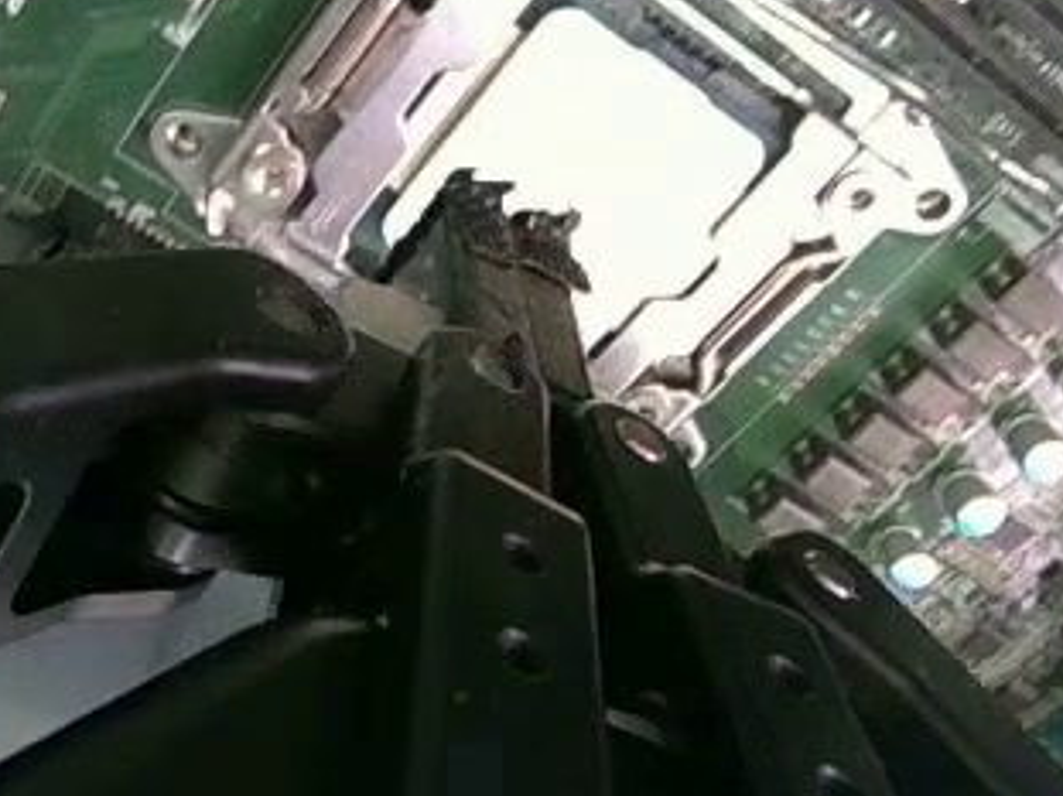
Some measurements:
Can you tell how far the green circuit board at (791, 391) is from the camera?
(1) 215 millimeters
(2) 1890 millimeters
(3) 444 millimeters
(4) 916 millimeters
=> (1) 215 millimeters
